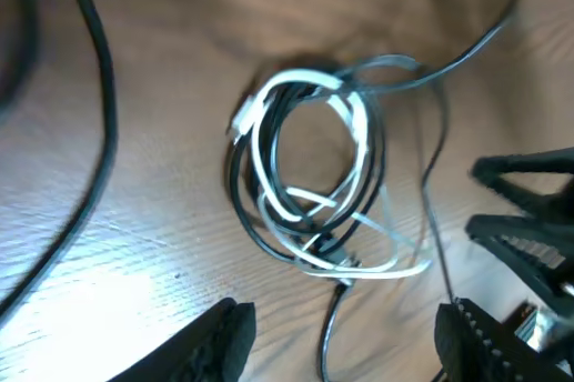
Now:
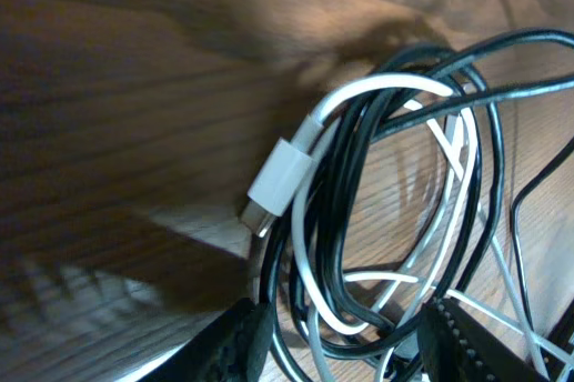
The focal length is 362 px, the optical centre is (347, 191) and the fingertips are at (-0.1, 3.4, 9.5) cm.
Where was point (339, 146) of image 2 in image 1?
[275, 104]
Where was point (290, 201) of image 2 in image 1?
[250, 128]
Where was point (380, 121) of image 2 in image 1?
[297, 96]
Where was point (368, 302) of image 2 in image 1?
[303, 215]
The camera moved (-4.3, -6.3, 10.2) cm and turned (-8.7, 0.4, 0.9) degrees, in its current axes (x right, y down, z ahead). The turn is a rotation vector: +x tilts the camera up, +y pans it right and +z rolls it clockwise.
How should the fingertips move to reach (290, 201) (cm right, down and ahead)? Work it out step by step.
In image 1: (250, 128)
Lens distortion: small
Without the rotation = (250, 128) rotated by (8.7, -0.4, -0.9) degrees = (242, 71)
Parallax in y = 71 − 201 = -130 px
Pixels from centre = 71 − 191 = -120 px
Depth = (focal length × move down − pixels from centre × move ahead) ÷ parallax = (362 × (-6.3) − (-120) × 10.2) ÷ (-130) = (-2280.6 − (-1224)) ÷ (-130) = -1056.6 ÷ (-130) = 8.1 cm
Right of the camera = (x − centre x) × depth ÷ focal length = (290 − 347) × 8.1 ÷ 362 = -1.3 cm
Down from the camera = (y − centre y) × depth ÷ focal length = (201 − 191) × 8.1 ÷ 362 = 0.2 cm
From the fingertips = (right, down, depth) − fingertips = (-1.3, 0.2, 8.1) − (-0.1, 3.4, 9.5) = (-1.2, -3.2, -1.4) cm
Is that point where the fingertips would close? no
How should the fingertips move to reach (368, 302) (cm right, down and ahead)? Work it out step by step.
In image 1: (303, 215)
Lens distortion: small
Without the rotation = (303, 215) rotated by (8.7, -0.4, -0.9) degrees = (300, 161)
Parallax in y = 161 − 302 = -141 px
Pixels from centre = 161 − 191 = -30 px
Depth = (focal length × move down − pixels from centre × move ahead) ÷ parallax = (362 × (-6.3) − (-30) × 10.2) ÷ (-141) = (-2280.6 − (-306)) ÷ (-141) = -1974.6 ÷ (-141) = 14.0 cm
Right of the camera = (x − centre x) × depth ÷ focal length = (368 − 347) × 14.0 ÷ 362 = 0.8 cm
Down from the camera = (y − centre y) × depth ÷ focal length = (302 − 191) × 14.0 ÷ 362 = 4.3 cm
From the fingertips = (right, down, depth) − fingertips = (0.8, 4.3, 14.0) − (-0.1, 3.4, 9.5) = (0.9, 0.9, 4.5) cm
Is that point where the fingertips would close? no
